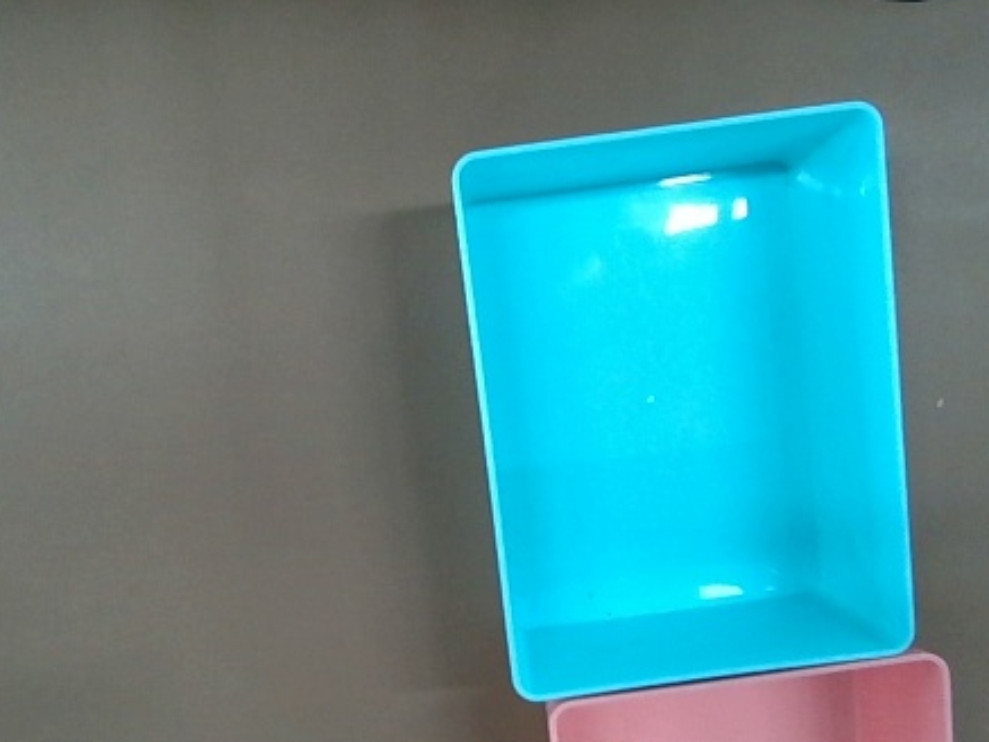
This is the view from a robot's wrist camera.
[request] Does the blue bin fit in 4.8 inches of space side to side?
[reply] no
